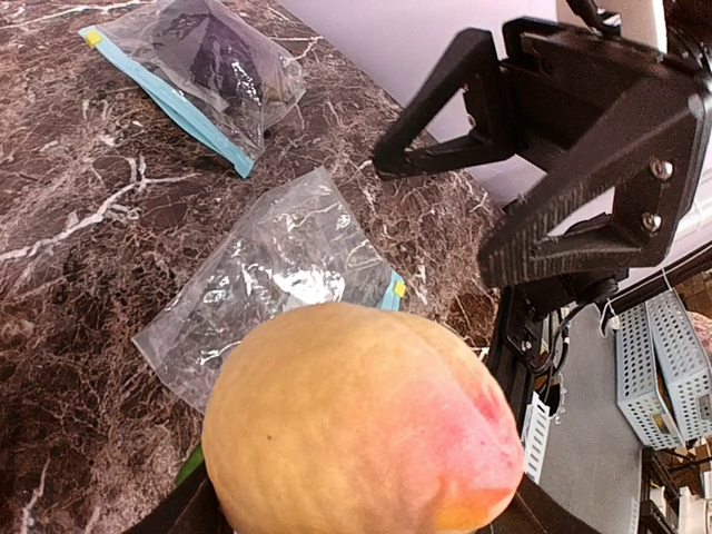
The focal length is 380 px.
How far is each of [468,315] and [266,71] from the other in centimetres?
30.5

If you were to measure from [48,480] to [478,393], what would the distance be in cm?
20.5

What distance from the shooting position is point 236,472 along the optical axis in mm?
64

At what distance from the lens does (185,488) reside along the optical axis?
7.0 cm

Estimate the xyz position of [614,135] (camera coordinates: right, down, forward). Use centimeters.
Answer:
(7.1, -3.5, 7.9)

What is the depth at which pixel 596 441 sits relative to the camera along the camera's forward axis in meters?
0.428

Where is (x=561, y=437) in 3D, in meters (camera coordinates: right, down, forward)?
(0.259, 0.204, 0.379)

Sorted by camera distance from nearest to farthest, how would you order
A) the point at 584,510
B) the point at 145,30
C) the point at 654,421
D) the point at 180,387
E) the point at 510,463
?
the point at 510,463 < the point at 180,387 < the point at 145,30 < the point at 584,510 < the point at 654,421

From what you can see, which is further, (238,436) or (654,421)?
(654,421)

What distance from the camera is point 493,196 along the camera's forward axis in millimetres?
618

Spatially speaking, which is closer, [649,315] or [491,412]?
[491,412]

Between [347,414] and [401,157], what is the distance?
0.116 m

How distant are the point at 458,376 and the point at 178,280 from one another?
202 mm

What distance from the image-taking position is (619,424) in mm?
495

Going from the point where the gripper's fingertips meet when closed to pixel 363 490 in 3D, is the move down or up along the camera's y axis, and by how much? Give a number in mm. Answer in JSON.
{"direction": "up", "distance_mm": 17}

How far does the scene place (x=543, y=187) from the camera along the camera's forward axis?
0.294ft

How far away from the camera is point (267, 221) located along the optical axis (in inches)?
11.25

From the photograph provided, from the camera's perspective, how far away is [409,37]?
505mm

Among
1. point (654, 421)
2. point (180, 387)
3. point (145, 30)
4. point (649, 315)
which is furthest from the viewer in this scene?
point (649, 315)

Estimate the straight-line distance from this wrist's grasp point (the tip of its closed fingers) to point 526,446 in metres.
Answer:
0.333

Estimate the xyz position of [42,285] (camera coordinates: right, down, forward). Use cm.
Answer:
(-17.6, 1.0, 17.3)

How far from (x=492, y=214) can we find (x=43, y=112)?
54.1 centimetres

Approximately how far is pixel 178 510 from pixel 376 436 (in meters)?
0.045

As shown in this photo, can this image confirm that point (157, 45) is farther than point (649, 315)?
No

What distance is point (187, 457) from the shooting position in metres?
0.181

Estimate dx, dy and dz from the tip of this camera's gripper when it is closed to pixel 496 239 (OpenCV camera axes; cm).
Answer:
(3.7, -6.2, 0.2)

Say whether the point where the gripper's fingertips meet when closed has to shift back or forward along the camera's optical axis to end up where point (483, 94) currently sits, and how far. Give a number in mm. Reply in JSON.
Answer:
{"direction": "forward", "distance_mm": 55}
